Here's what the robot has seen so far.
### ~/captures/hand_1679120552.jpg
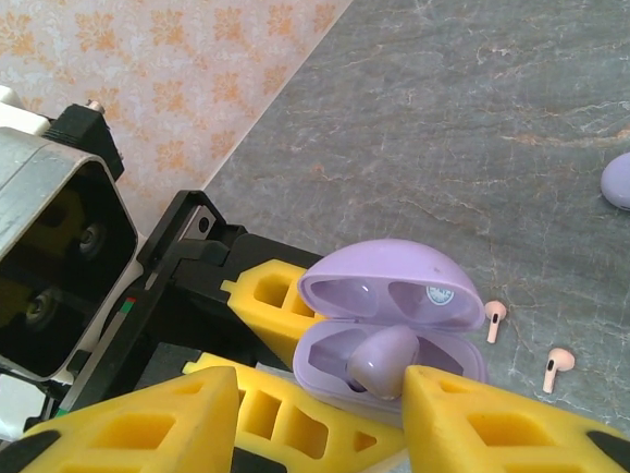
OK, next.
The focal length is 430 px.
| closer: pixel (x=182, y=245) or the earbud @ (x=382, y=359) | earbud @ (x=382, y=359) |
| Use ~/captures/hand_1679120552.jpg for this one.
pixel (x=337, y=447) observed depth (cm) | 10.9 |
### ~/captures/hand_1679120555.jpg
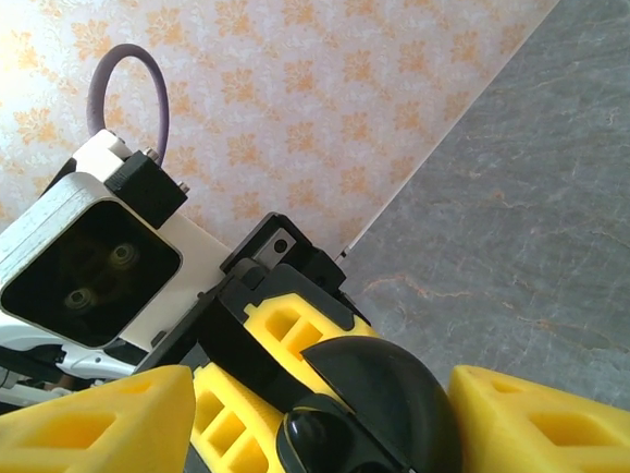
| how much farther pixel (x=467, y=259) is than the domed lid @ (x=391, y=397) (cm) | 40.9 |
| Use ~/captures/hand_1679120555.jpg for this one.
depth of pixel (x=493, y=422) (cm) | 7.1 |
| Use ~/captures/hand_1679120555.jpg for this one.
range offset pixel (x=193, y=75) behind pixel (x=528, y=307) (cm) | 19.8 |
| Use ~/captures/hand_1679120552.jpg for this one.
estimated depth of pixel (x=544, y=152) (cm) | 38.1 |
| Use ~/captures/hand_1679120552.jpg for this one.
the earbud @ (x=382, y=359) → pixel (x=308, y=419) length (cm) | 3.1 |
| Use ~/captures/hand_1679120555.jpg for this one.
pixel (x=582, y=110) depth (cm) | 47.6 |
